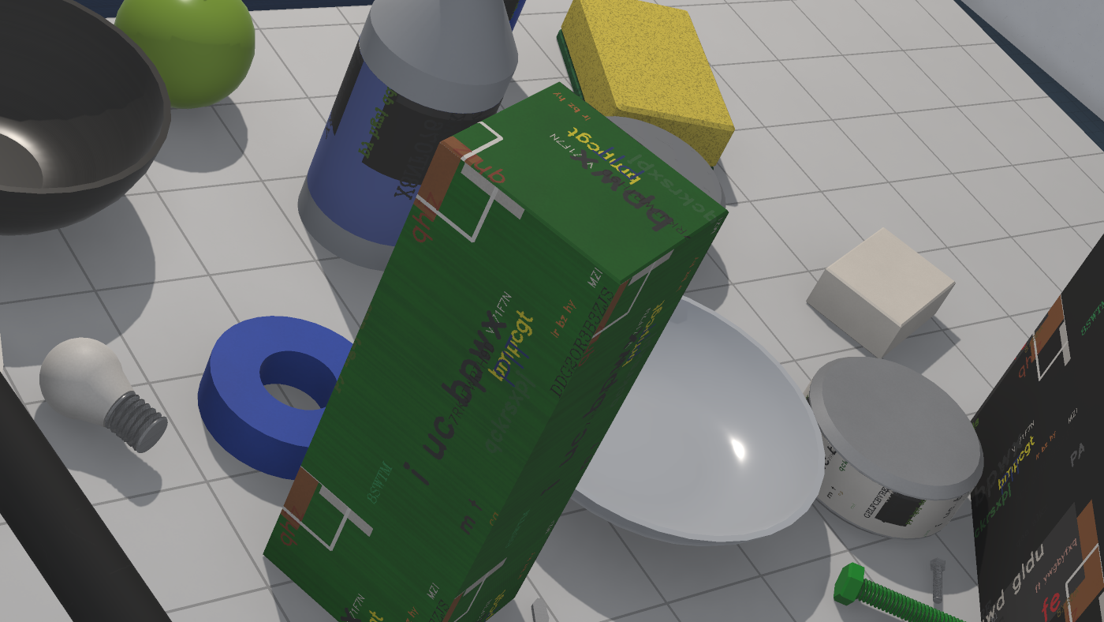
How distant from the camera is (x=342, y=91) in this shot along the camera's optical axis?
879mm

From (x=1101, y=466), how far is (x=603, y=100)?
329 millimetres

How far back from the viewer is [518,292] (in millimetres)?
647

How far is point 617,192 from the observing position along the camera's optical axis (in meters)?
0.657

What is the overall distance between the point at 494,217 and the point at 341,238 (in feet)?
0.882

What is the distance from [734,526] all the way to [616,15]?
0.333 metres

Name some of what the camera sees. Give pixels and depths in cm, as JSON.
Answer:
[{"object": "can", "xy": [892, 447], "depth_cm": 89.3}]

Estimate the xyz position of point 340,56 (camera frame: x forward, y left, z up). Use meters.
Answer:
(1.018, 0.104, 0.125)

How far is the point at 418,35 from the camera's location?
841mm

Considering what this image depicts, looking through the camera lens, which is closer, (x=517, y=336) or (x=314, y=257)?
(x=517, y=336)

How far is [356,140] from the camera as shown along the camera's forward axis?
34.37 inches

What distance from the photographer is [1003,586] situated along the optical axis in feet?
2.875

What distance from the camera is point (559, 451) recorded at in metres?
0.699

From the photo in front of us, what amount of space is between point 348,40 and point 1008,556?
408 mm

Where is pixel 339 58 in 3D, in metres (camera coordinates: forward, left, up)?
(1.017, 0.104, 0.124)

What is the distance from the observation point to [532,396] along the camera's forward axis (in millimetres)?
660

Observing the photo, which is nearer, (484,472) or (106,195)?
(484,472)

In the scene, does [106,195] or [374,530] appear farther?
[106,195]
